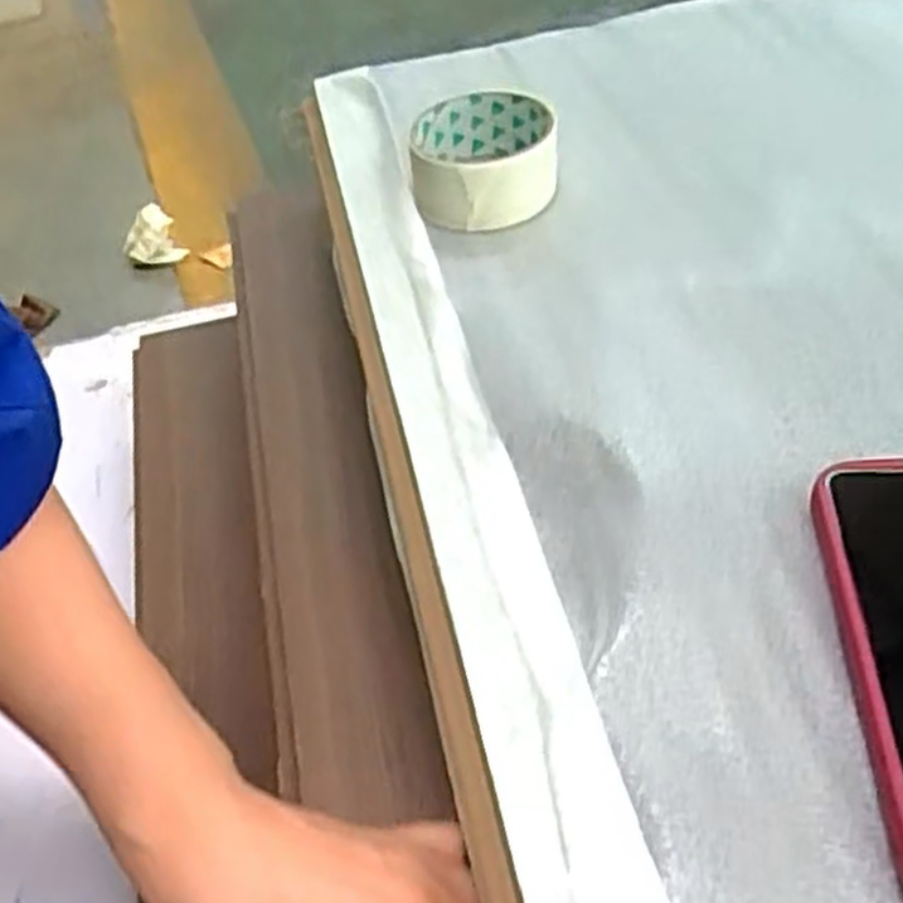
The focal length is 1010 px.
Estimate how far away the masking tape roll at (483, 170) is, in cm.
56.1
